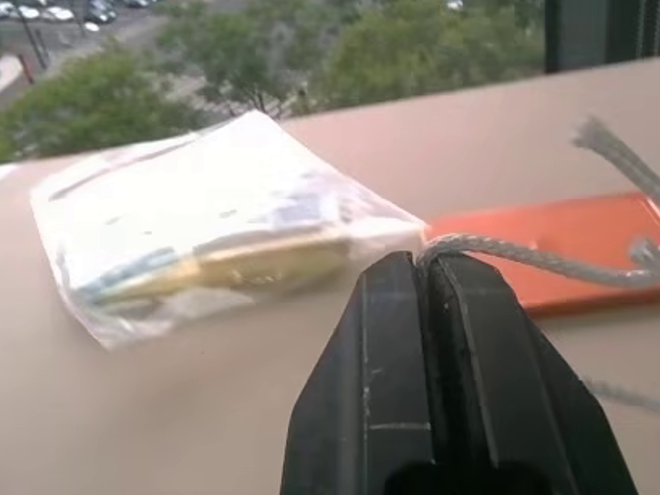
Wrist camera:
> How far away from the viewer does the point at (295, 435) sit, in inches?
2.6 in.
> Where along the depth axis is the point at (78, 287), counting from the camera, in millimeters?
Around 354 mm.
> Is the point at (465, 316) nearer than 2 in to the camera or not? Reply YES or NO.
NO.
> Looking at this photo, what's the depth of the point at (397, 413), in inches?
Somewhere near 2.5 in.
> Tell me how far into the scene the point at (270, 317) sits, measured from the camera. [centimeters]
Around 33.1 cm.
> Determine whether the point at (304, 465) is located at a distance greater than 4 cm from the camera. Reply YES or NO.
YES.
